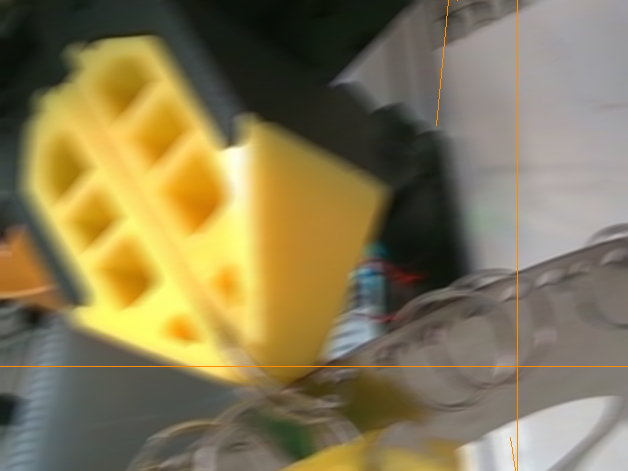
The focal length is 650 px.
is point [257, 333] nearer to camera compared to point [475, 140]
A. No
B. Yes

B

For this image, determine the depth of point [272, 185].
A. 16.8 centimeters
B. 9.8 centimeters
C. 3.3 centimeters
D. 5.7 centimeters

B

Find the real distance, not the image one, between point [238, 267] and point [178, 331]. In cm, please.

1.6 centimeters

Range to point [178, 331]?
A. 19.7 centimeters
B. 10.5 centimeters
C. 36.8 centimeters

B

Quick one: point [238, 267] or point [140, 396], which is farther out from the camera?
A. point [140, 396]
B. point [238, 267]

A

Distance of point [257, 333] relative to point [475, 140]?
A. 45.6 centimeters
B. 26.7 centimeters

A

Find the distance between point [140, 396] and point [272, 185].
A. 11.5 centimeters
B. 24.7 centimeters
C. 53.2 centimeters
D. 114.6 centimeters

C

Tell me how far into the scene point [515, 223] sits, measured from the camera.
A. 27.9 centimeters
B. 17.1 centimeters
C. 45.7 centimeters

C

